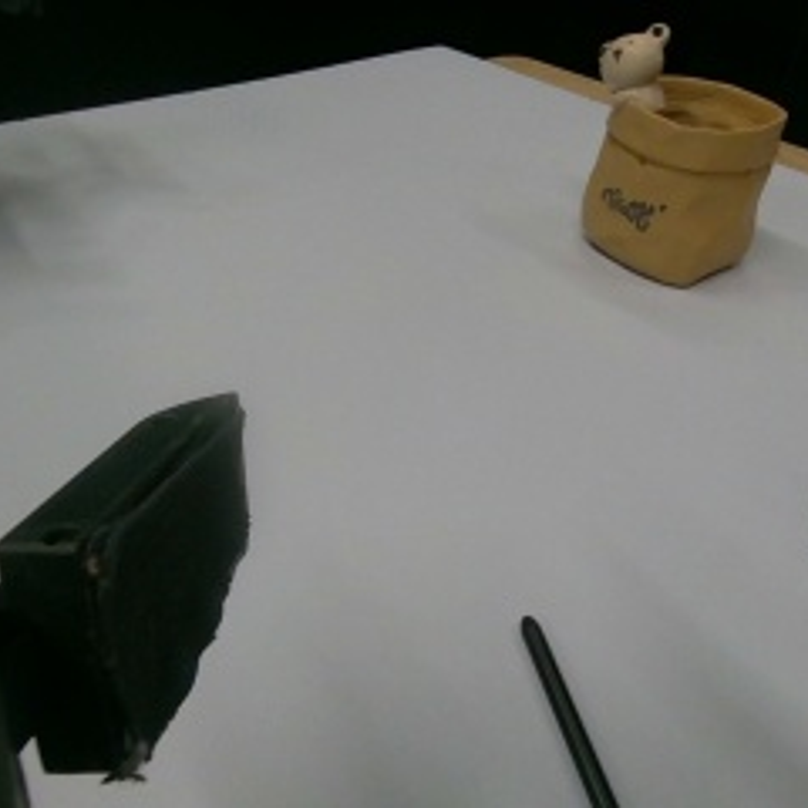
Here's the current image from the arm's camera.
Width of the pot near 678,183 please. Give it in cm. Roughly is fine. 7 centimeters
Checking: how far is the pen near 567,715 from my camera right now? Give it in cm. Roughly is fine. 18 centimeters
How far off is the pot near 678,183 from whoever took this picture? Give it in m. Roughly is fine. 0.32 meters
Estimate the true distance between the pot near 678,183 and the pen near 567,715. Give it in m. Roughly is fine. 0.24 meters
